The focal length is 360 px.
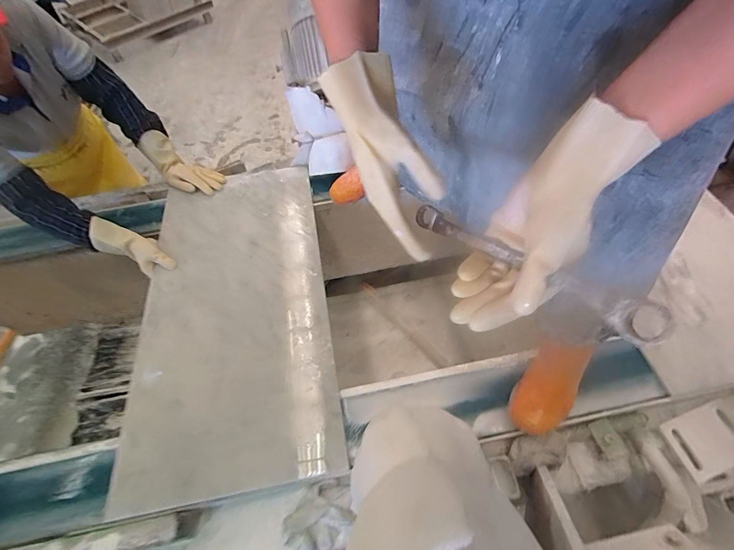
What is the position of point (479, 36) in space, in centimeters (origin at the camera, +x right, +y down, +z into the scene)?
(14.5, -30.6, 45.7)

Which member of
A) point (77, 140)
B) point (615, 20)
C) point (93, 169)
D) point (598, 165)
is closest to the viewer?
point (598, 165)

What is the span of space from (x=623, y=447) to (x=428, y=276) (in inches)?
34.86

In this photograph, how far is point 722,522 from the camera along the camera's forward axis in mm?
638

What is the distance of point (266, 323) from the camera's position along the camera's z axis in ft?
2.504

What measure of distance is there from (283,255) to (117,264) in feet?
1.987

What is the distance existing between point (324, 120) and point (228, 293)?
0.512 meters

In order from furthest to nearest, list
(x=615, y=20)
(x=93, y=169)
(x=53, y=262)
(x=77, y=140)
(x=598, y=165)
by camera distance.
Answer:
1. (x=93, y=169)
2. (x=77, y=140)
3. (x=53, y=262)
4. (x=615, y=20)
5. (x=598, y=165)

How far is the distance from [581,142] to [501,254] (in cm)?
10.8

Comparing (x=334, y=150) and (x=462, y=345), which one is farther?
(x=462, y=345)

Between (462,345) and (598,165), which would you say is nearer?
(598,165)

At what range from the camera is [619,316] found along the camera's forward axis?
24.0cm

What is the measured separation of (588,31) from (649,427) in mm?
672

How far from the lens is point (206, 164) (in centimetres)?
239.8

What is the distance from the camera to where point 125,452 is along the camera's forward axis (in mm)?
621

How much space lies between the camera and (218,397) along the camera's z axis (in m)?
0.674

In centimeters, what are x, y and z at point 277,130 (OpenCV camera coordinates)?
(-66.2, -107.1, 263.5)

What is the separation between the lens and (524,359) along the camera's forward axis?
678mm

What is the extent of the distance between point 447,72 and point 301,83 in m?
0.712

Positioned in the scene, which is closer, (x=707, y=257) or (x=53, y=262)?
(x=707, y=257)

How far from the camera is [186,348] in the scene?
2.420 ft

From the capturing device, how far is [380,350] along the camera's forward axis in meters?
1.243

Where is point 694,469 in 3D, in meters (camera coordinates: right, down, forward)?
(0.577, 0.343, 0.626)
